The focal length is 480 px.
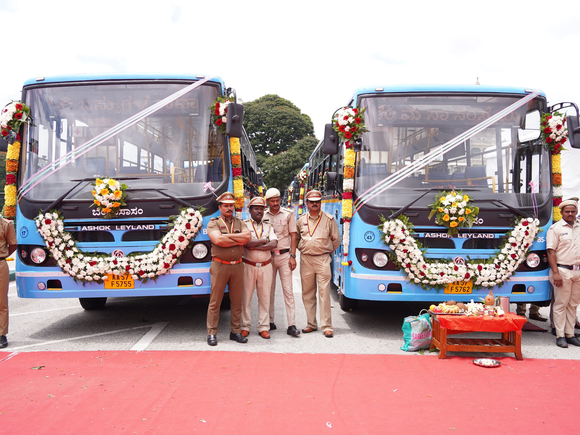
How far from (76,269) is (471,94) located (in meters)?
5.57

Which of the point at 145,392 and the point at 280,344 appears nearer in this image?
the point at 145,392

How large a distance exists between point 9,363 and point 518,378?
5.35 meters

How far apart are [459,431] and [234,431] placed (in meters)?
1.68

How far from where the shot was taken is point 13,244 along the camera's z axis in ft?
19.7

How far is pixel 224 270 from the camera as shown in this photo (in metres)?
5.91

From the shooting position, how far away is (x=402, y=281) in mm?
6054

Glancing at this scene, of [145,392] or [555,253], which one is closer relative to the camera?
[145,392]

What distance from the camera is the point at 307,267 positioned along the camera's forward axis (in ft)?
21.5

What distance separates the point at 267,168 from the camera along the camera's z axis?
3583cm

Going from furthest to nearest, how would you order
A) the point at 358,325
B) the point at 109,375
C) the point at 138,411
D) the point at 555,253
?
the point at 358,325
the point at 555,253
the point at 109,375
the point at 138,411

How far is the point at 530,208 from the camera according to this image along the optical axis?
6.11 m

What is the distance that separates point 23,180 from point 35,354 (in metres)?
2.17

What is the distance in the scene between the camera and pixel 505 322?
5.39 meters

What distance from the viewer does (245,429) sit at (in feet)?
11.8

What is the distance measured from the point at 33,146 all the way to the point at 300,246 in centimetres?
369

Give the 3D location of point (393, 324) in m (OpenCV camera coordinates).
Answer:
(1.56, 1.61, 7.18)

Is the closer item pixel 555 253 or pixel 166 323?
pixel 555 253

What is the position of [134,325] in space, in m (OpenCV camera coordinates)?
(-2.29, 1.59, 7.07)

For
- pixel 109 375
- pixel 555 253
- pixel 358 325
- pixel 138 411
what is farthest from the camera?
pixel 358 325

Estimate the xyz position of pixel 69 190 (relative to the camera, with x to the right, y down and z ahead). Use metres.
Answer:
(-2.74, -0.34, 5.97)

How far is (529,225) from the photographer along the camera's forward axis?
5.99 meters

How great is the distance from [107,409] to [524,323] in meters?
5.07
